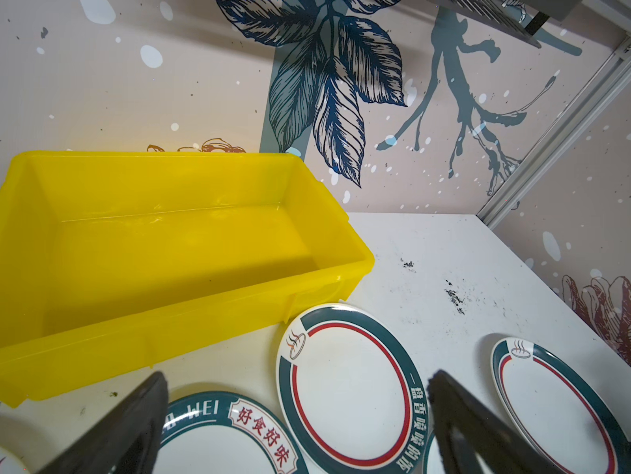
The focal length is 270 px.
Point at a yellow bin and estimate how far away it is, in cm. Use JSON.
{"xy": [131, 257], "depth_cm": 34.9}
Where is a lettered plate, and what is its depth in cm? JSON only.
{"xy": [565, 422], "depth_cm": 35.7}
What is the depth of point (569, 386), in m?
0.399
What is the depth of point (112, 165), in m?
0.341
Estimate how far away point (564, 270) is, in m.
0.592
